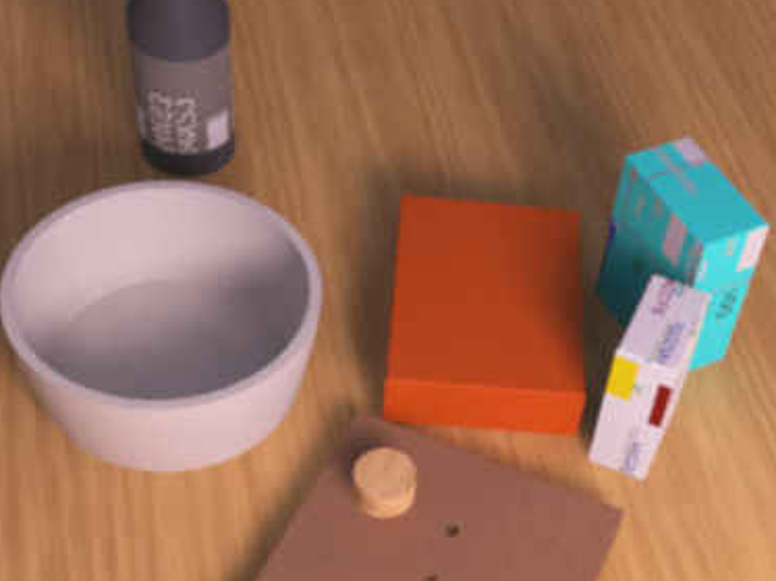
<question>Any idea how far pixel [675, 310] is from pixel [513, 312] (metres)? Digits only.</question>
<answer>0.08</answer>
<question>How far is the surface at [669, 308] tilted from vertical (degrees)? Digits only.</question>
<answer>90</answer>
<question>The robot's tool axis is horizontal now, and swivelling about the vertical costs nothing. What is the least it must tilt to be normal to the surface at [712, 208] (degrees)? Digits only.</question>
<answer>90</answer>
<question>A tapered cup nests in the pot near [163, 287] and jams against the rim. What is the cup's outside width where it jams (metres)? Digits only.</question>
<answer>0.12</answer>
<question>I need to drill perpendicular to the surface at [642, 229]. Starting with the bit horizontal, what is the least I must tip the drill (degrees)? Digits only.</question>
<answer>0</answer>
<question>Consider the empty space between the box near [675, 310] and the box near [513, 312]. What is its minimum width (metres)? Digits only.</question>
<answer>0.01</answer>
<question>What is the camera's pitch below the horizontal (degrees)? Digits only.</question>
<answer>47</answer>
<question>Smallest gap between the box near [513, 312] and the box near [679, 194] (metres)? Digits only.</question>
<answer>0.01</answer>
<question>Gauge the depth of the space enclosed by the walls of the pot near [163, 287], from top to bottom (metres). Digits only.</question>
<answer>0.05</answer>
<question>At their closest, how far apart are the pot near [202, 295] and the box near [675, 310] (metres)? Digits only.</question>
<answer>0.12</answer>
